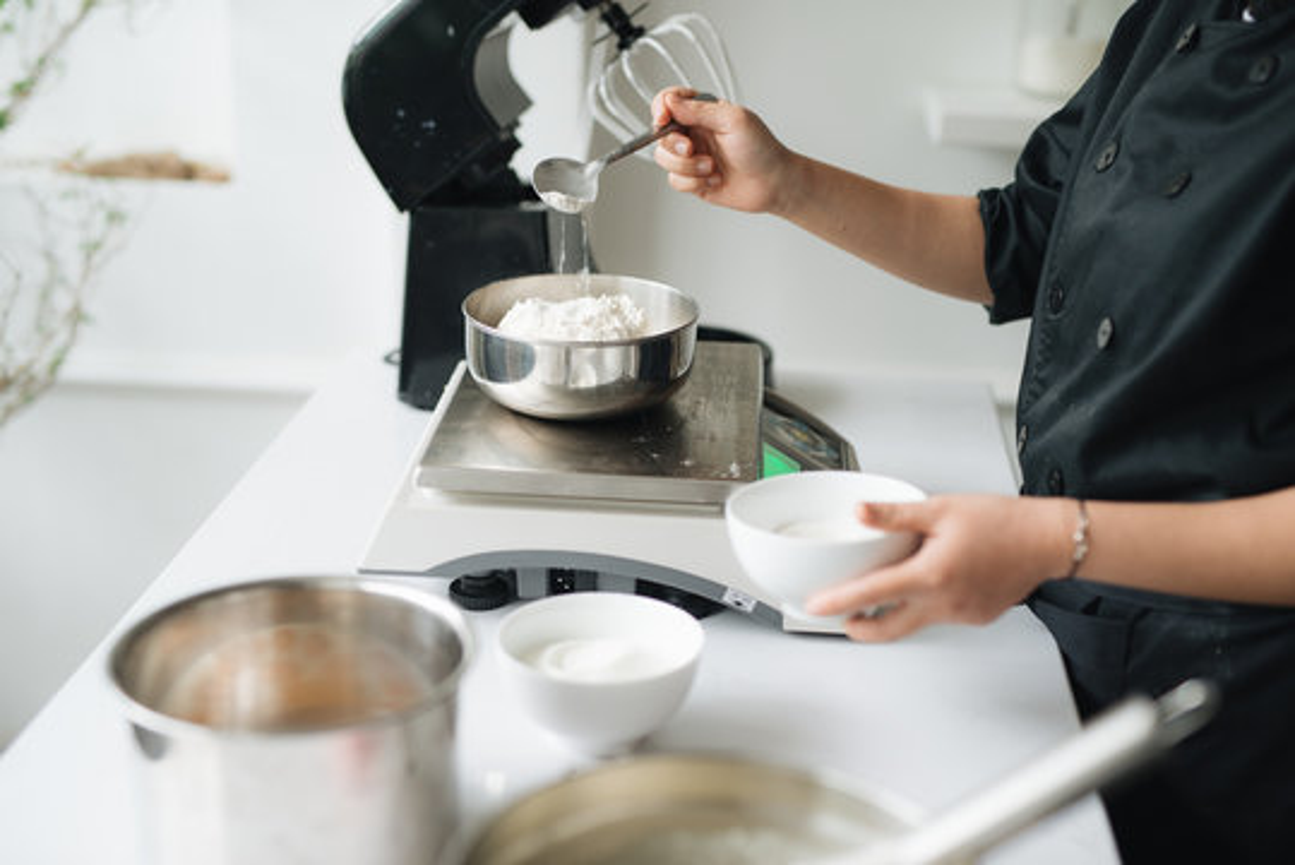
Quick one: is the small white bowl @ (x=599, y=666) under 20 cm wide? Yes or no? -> Yes
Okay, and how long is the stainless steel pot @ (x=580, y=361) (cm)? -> About 14.4 cm
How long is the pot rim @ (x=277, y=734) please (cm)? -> About 16.9 cm
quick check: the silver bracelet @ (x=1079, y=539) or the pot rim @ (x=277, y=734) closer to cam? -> The pot rim
